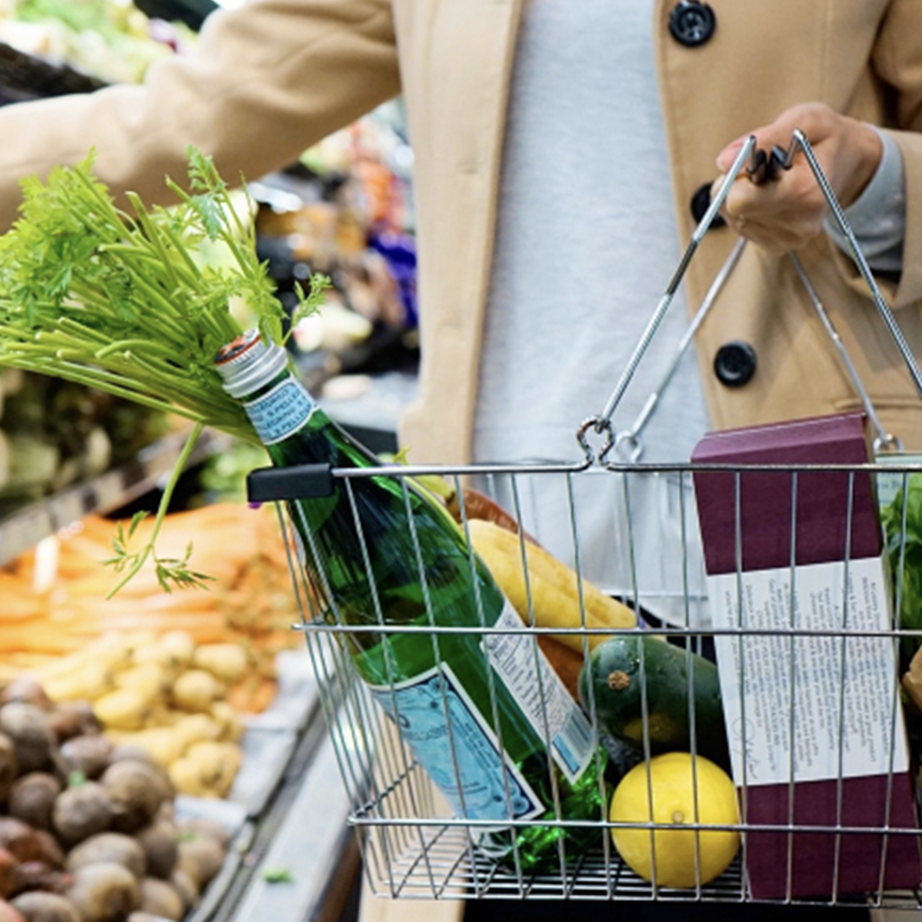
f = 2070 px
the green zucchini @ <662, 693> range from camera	100.7 cm
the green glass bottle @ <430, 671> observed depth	98.5 cm
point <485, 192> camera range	143.7 cm
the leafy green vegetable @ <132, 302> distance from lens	95.8 cm
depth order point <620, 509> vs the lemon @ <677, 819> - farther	point <620, 509>
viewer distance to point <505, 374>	147.0 cm
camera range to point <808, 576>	95.7 cm
